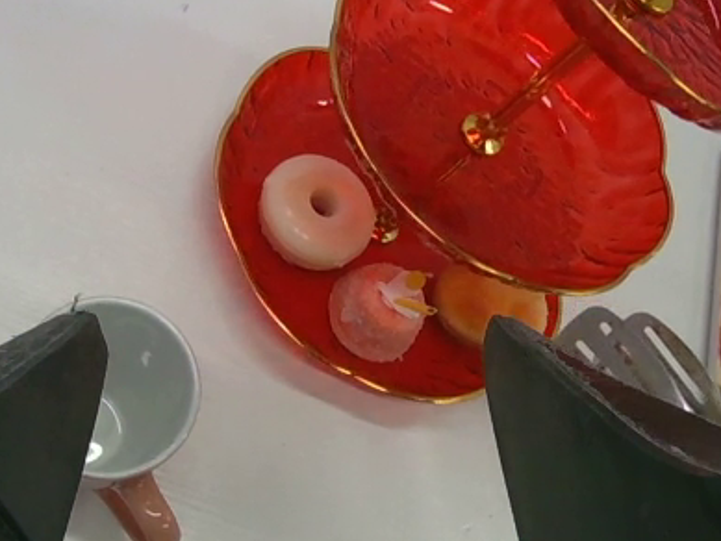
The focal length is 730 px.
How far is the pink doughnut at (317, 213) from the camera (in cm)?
41.1
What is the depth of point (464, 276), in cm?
43.0
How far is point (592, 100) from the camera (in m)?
0.383
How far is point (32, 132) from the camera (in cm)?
39.7
